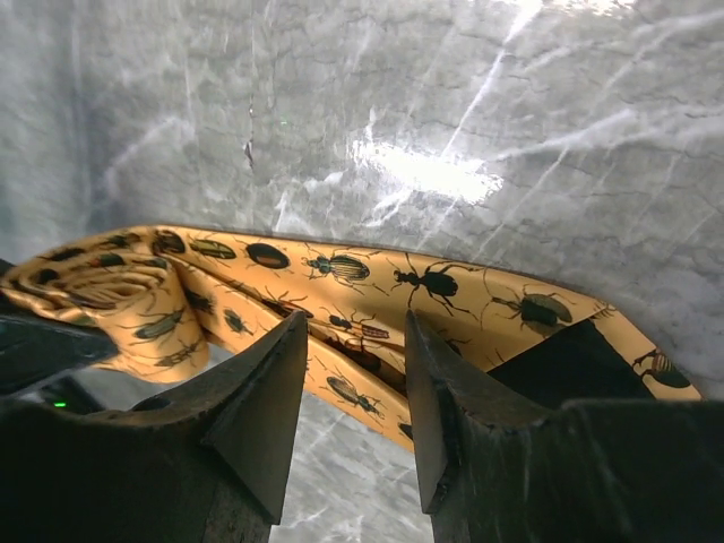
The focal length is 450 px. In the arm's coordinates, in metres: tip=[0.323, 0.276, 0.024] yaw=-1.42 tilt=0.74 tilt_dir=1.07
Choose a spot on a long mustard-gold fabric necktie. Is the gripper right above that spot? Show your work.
Long mustard-gold fabric necktie: at (166, 289)
Going straight down, the gripper lands at: (371, 312)
Offset right in the image ≈ -0.107 m
Offset up in the image ≈ -0.017 m (measured parallel to the ground, though from here the point appears above the landing spot)
Image right, in the arm's axes = (cos(yaw), sin(yaw)) = (cos(-1.42), sin(-1.42)) = (0.150, -0.989)
Image up, in the arm's axes = (-sin(yaw), cos(yaw)) = (0.989, 0.150)
Move = offset right * image right + offset up * image up = -0.107 * (0.150, -0.989) + (-0.017) * (0.989, 0.150) = (-0.033, 0.103) m
Target = tip + move = (0.323, 0.276) + (-0.033, 0.103) = (0.290, 0.379) m
Distance to move = sqrt((-0.033)^2 + 0.103^2) = 0.108 m
Lined up (within 0.02 m)? 0.108 >= 0.02, so no
